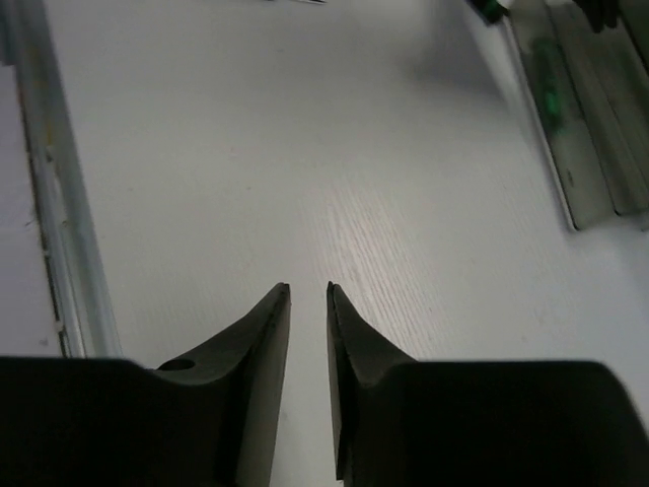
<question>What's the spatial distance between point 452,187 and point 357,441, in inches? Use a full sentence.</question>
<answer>Point 452,187 and point 357,441 are 13.2in apart.</answer>
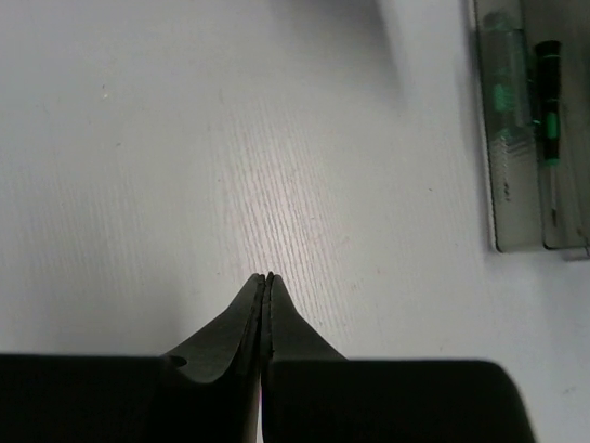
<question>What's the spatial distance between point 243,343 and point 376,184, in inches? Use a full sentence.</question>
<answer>Point 243,343 and point 376,184 are 10.0in apart.</answer>
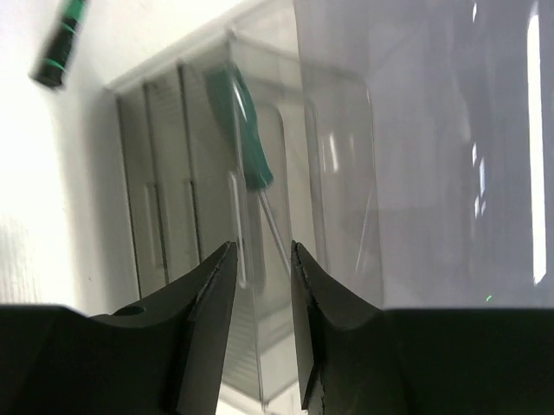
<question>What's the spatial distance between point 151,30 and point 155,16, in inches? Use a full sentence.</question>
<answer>Point 151,30 and point 155,16 are 0.6in apart.</answer>
